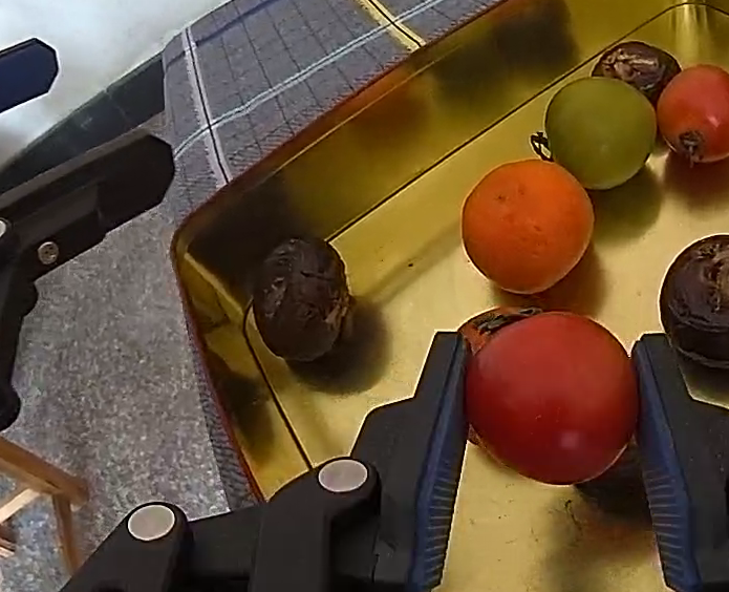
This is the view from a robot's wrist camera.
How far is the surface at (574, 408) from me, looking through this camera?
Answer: approx. 102 mm
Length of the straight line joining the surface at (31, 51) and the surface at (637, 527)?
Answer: approx. 227 mm
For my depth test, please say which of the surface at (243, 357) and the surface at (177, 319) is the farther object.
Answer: the surface at (177, 319)
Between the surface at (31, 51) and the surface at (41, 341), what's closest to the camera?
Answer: the surface at (31, 51)
